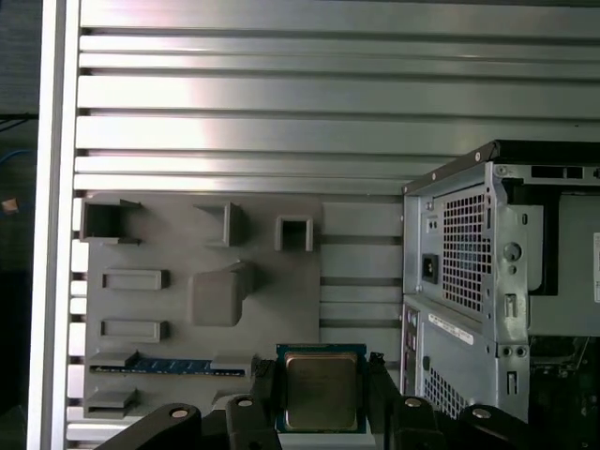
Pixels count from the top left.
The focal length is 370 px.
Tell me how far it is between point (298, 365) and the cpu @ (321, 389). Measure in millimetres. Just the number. 13
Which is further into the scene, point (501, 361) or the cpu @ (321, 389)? point (501, 361)
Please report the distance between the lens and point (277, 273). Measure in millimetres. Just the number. 348
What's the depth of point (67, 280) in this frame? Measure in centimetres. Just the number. 35
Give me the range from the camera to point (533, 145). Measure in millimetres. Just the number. 185
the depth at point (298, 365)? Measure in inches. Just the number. 6
